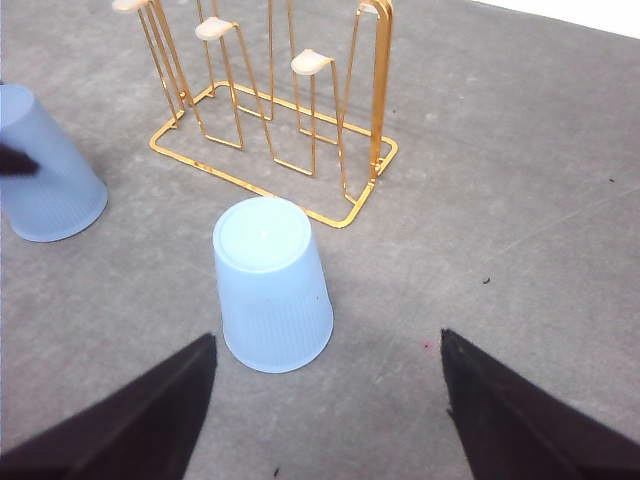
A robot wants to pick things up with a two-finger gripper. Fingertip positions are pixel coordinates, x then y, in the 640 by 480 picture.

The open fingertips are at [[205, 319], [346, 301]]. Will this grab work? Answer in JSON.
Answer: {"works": false, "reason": "slips"}

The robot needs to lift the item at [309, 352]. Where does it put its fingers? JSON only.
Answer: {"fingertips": [[202, 288], [335, 262]]}

